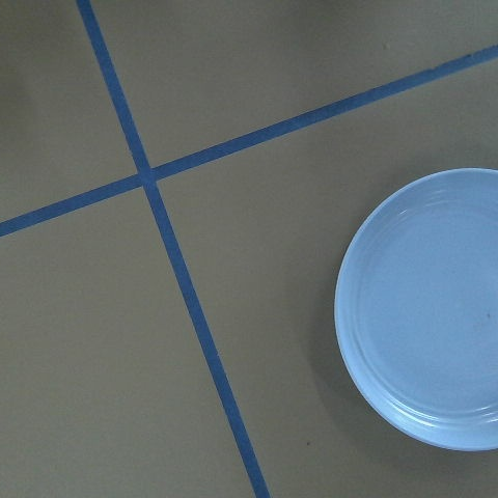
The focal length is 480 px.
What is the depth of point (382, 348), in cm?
35.5
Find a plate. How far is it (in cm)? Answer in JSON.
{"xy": [450, 303], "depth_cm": 36.0}
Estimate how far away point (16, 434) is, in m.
0.341
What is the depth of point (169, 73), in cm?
35.8
